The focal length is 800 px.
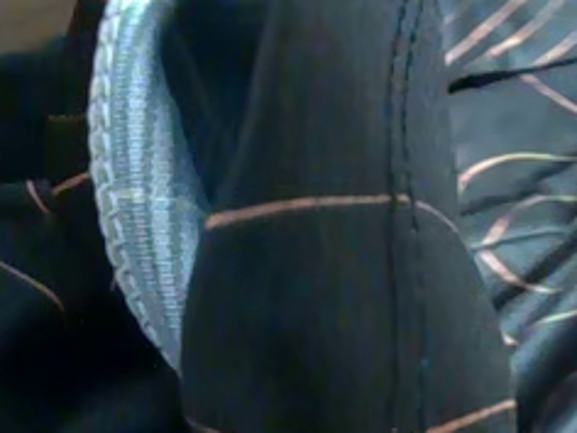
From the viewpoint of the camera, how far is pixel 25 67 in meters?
0.18

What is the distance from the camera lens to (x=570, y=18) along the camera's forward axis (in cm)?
20.8

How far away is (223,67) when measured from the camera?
0.11 m

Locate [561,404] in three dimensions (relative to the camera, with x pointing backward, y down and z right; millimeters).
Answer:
(-207, 52, 75)

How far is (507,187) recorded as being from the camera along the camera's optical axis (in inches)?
8.09

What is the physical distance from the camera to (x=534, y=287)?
0.20 metres

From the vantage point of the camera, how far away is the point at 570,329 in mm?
206

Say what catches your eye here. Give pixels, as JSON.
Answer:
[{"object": "bunched cloth", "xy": [319, 351]}]

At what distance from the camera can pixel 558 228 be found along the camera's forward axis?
205 mm

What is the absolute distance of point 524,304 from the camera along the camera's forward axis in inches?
8.07

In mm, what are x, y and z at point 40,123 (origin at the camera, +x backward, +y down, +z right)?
(-184, -19, -53)
